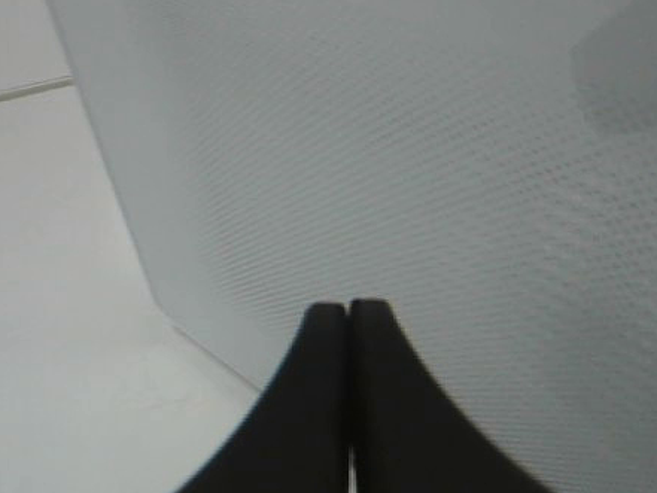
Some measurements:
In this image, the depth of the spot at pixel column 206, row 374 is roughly 13.5 in.
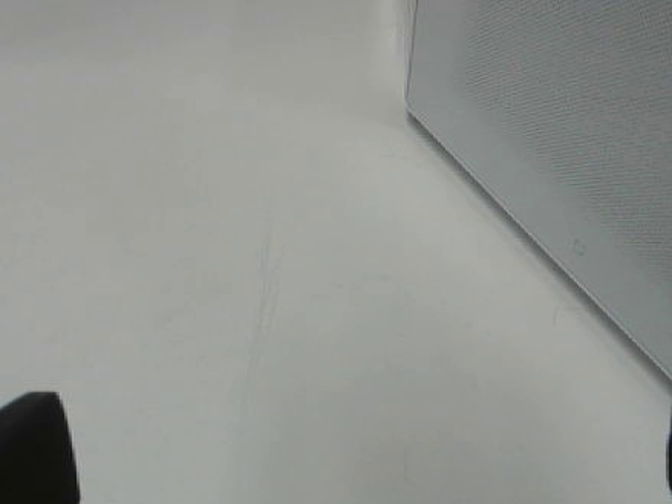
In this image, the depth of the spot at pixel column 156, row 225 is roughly 18.9 in.
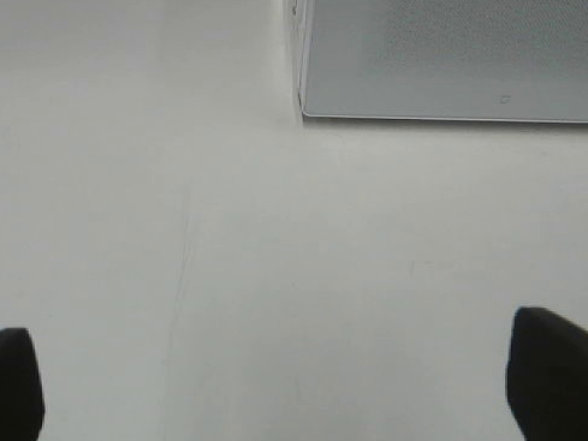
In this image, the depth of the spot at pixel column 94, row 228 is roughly 17.8 in.
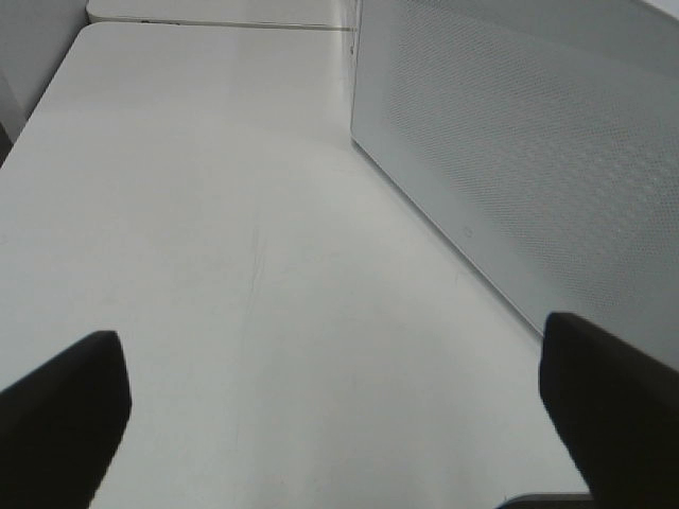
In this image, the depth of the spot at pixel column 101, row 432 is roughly 4.2 in.
